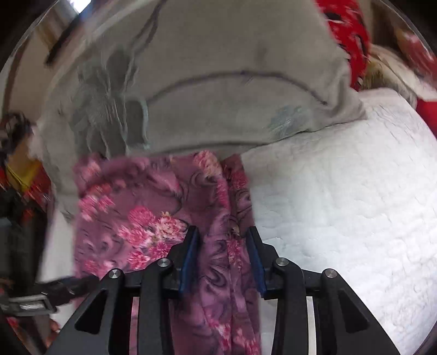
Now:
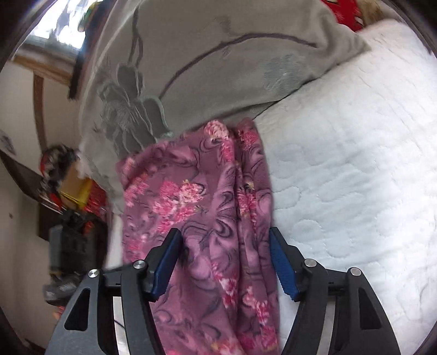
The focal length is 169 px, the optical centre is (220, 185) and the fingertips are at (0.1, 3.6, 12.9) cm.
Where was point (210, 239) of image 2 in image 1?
[199, 285]
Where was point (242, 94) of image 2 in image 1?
[241, 129]
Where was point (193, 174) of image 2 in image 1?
[175, 207]
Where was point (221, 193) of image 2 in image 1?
[216, 240]
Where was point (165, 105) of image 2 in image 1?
[151, 112]
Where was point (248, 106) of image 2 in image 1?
[241, 142]
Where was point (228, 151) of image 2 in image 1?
[224, 195]
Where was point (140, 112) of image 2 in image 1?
[118, 110]
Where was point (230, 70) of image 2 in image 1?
[240, 102]
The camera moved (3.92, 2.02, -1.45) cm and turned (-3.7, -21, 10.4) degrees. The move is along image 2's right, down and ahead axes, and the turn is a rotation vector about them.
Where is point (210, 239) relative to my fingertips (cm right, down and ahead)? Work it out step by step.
Same point in image 1: (199, 285)
Lens distortion: large, but it has little effect on this depth
With the camera's turn undone = (199, 285) rotated by (3.7, 21, -10.4) degrees = (279, 271)
Disparity in x = 279 - 210 = 69 px
Pixels from centre = 279 - 220 = 59 px
Depth = (focal length × move right - pixels from centre × move ahead) / disparity = (169 × 3.92 - 59 × (-1.45)) / 69 = (662.48 - (-85.55)) / 69 = 748.03 / 69 = 10.8 cm
Right of the camera ≈ -0.7 cm
Down from the camera ≈ 3.6 cm
From the fingertips = (right, down, depth) - fingertips = (-0.7, 3.6, 10.8) - (0.1, 3.6, 12.9) = (-0.8, 0.0, -2.1) cm
Is that point where the fingertips would close? yes
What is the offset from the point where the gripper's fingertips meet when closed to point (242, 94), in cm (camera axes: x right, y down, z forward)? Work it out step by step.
Same point in image 1: (241, 129)
Lens distortion: large, but it has little effect on this depth
With the camera's turn undone = (241, 129) rotated by (3.7, 21, -10.4) degrees = (297, 100)
Disparity in x = 297 - 242 = 55 px
Pixels from centre = 297 - 220 = 77 px
Depth = (focal length × move right - pixels from centre × move ahead) / disparity = (169 × 3.92 - 77 × (-1.45)) / 55 = (662.48 - (-111.65)) / 55 = 774.13 / 55 = 14.1 cm
Right of the camera ≈ 2.0 cm
Down from the camera ≈ -8.6 cm
From the fingertips = (right, down, depth) - fingertips = (2.0, -8.6, 14.1) - (0.1, 3.6, 12.9) = (1.9, -12.2, 1.2) cm
Is that point where the fingertips would close? no
